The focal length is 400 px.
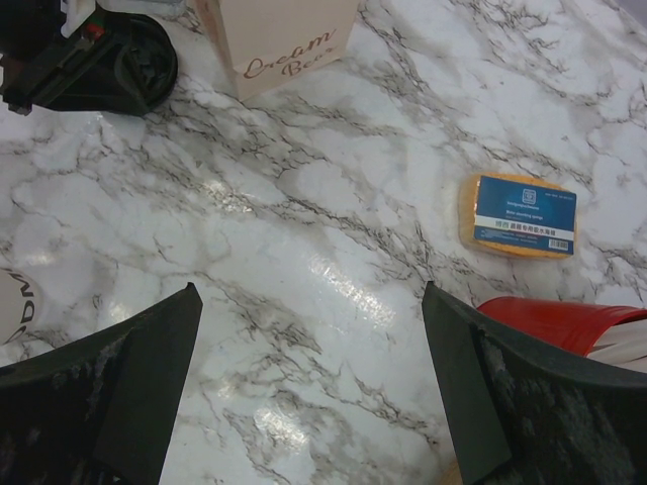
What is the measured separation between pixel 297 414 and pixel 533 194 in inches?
11.80

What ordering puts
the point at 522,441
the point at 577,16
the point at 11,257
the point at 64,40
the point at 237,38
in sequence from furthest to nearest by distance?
the point at 577,16
the point at 11,257
the point at 237,38
the point at 64,40
the point at 522,441

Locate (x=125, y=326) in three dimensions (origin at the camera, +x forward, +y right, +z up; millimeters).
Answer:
(104, -53, -22)

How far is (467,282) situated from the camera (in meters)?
0.39

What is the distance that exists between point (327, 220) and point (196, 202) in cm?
12.2

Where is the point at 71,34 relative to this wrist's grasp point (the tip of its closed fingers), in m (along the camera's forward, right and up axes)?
(0.057, -0.128, 0.130)

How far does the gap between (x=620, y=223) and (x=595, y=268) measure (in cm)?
5.7

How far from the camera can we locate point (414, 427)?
37.4 centimetres

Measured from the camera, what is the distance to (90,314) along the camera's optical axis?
346mm

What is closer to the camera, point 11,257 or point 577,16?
point 11,257

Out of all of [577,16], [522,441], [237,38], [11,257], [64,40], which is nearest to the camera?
[522,441]

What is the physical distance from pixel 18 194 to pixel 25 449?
0.37 m

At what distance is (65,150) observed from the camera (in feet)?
1.16

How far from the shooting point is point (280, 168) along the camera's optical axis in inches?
14.82

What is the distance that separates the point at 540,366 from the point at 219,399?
1.089 ft

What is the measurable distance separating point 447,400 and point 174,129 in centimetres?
34.0

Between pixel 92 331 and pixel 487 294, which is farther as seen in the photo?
pixel 487 294

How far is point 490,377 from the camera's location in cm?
8.9

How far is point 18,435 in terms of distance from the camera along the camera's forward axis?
6.2 centimetres

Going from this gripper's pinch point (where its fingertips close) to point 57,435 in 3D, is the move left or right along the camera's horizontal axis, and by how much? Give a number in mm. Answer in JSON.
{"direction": "left", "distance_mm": 42}

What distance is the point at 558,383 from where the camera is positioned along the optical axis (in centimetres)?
6.3

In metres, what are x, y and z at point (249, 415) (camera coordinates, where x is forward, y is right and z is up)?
(0.356, -0.069, -0.154)

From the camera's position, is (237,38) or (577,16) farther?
(577,16)

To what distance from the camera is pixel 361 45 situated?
15.60 inches

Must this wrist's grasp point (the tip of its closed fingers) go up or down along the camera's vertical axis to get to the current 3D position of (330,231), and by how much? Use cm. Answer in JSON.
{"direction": "up", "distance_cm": 3.2}

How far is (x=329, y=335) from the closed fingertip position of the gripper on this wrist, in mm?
231

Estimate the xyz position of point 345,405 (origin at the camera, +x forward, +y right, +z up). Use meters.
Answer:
(0.368, 0.018, -0.150)
